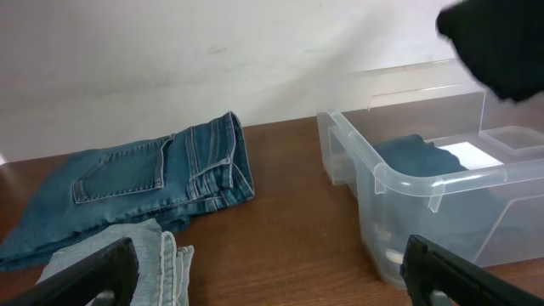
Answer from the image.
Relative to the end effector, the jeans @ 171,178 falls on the left.
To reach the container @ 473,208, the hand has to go right.
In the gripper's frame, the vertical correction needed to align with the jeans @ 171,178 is 141 millimeters down.
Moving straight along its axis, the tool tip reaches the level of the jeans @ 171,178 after 281 millimeters.
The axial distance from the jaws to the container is 93 millimeters.
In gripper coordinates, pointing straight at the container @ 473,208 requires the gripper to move down.
